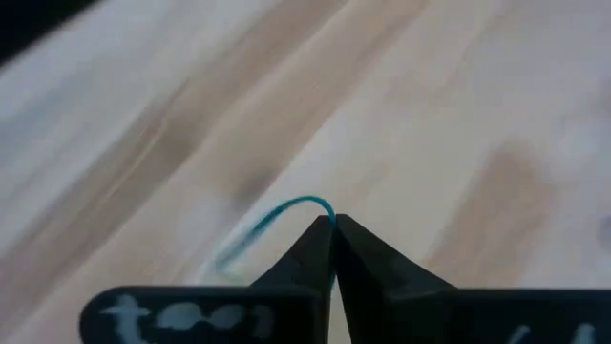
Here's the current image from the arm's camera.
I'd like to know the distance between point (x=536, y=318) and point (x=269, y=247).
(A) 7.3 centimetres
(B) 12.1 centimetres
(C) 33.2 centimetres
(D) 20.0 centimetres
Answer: (B) 12.1 centimetres
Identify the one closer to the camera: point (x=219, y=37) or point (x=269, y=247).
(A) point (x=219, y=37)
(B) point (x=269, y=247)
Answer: (B) point (x=269, y=247)
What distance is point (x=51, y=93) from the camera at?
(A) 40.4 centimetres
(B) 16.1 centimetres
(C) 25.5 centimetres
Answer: (B) 16.1 centimetres
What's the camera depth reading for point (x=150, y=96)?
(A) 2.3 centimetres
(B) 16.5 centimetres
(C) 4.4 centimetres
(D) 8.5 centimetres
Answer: (B) 16.5 centimetres
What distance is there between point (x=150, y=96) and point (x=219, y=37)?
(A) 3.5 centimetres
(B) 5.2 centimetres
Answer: (B) 5.2 centimetres
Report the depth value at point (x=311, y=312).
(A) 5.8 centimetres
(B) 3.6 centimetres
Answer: (B) 3.6 centimetres
